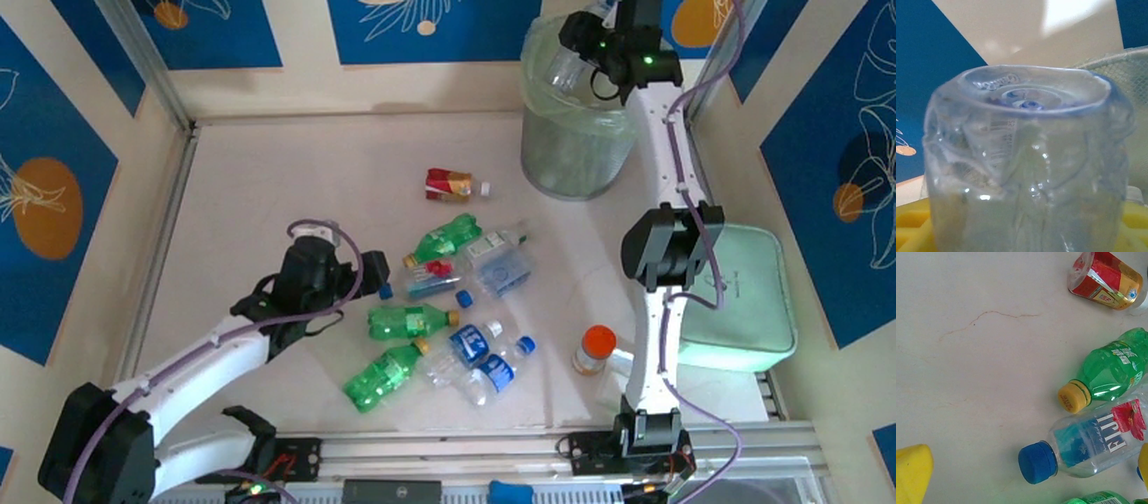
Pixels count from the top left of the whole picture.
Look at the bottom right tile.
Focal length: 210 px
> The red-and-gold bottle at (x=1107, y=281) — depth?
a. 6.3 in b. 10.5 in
b. 10.5 in
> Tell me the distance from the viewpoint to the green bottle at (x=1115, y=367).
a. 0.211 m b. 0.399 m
a. 0.211 m
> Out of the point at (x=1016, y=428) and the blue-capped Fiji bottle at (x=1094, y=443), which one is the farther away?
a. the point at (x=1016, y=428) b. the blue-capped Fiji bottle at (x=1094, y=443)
a. the point at (x=1016, y=428)
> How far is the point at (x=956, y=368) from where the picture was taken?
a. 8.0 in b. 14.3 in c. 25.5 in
a. 8.0 in
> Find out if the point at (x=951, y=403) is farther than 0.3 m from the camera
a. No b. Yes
a. No
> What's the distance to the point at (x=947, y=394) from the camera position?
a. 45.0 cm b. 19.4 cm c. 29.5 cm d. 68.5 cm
b. 19.4 cm
